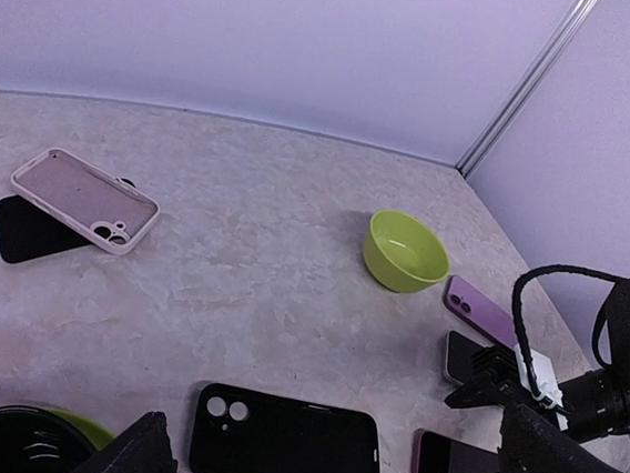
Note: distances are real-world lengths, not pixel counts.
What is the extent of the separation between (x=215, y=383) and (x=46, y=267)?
17.9cm

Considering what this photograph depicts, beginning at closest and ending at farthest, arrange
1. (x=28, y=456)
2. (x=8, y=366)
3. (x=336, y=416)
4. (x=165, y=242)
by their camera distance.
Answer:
(x=28, y=456) → (x=8, y=366) → (x=336, y=416) → (x=165, y=242)

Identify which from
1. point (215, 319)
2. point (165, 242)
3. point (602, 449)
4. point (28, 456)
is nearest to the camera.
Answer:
point (28, 456)

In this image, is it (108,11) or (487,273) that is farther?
(487,273)

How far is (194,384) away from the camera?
28.1 cm

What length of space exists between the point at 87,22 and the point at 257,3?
240mm

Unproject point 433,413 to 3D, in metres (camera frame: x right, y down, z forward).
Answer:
(0.117, 0.177, 0.353)

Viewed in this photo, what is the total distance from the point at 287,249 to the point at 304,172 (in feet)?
0.527

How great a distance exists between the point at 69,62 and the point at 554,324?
0.865m

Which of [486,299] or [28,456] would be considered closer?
[28,456]

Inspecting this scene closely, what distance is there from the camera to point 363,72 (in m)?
0.628

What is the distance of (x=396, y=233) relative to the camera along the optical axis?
19.51 inches

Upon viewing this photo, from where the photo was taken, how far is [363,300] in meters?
0.427

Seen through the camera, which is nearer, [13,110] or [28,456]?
[28,456]

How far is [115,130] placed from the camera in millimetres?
443

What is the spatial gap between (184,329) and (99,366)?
8.1cm

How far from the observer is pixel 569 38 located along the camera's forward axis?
64.8cm

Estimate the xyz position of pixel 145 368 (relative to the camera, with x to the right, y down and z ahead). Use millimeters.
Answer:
(-131, 100, 271)

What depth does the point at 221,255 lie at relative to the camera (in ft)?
1.258

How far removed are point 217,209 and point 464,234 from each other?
42.4 centimetres

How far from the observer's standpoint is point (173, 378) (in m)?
0.276

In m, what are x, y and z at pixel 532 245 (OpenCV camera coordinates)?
(0.466, 0.019, 0.751)

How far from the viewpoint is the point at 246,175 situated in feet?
1.618
